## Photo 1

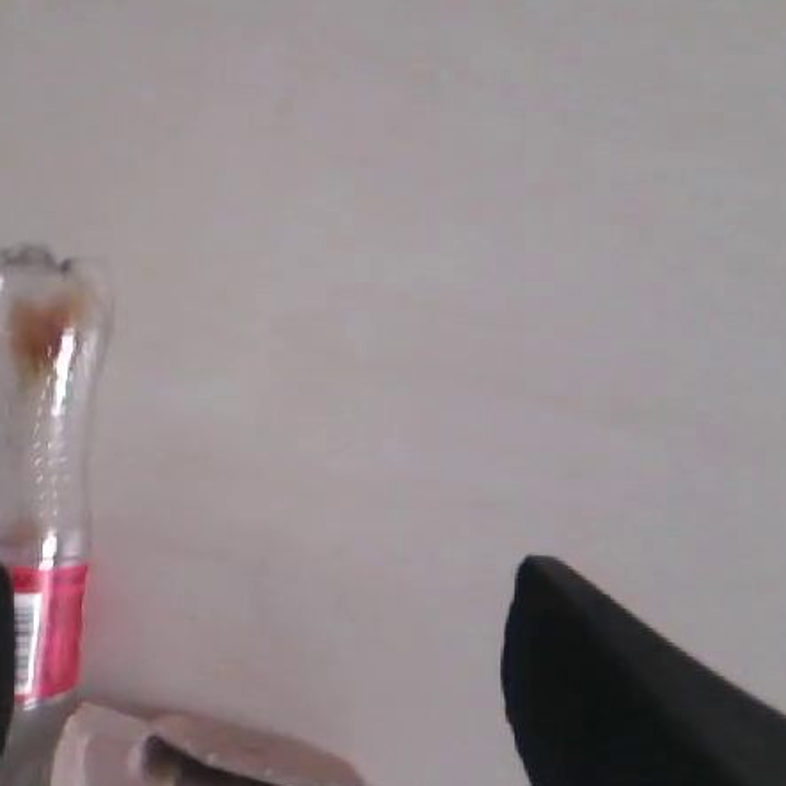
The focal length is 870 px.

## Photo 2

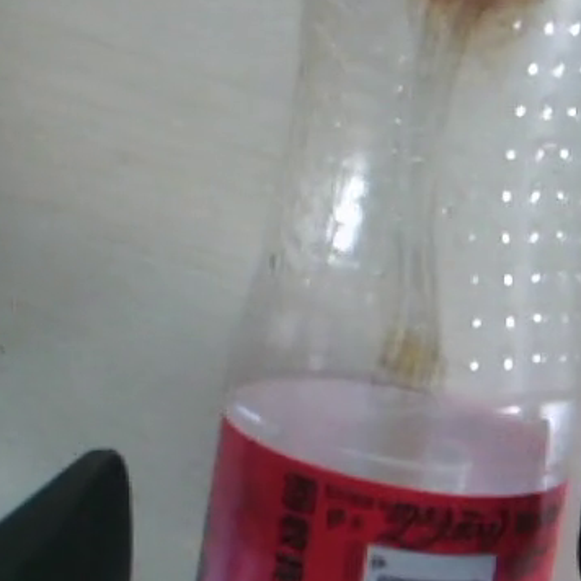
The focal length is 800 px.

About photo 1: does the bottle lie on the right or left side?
Left
